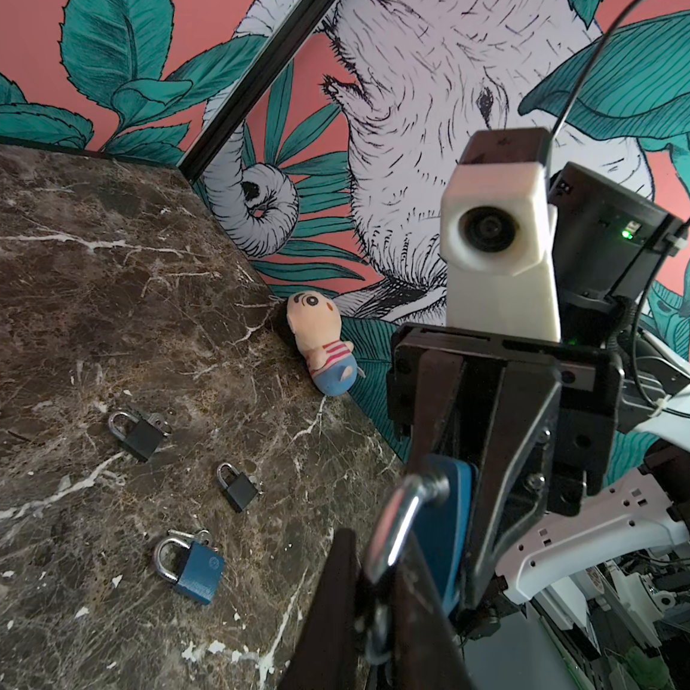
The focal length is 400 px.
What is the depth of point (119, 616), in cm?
30.4
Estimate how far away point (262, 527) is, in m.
0.442
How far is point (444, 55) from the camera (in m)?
0.661
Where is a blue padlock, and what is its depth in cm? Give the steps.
Location: (198, 581)
Endpoints: (165, 537), (218, 584)
Apparent size = √((218 - 165)² + (584 - 537)²) = 71 px
True size ≈ 6.1 cm
Distance from the camera = focal length × true size / apparent size = 400 × 6.1 / 71 = 34.4 cm
